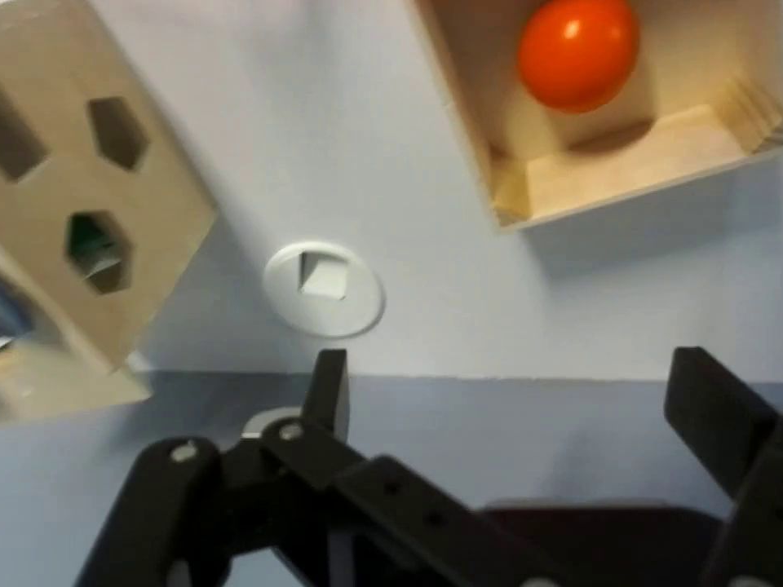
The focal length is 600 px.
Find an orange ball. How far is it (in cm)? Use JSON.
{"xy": [579, 41], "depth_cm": 23.2}
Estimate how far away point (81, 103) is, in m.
0.280
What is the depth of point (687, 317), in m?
0.385
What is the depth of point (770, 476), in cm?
9.3
